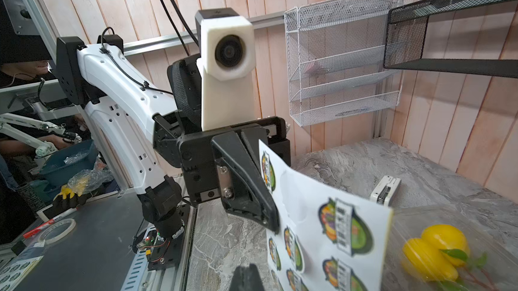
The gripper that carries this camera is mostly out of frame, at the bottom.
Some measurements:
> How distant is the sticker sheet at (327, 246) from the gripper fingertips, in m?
0.040m.
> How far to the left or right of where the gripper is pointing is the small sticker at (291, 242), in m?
Right by 0.022m.
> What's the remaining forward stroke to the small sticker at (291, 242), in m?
0.013m.
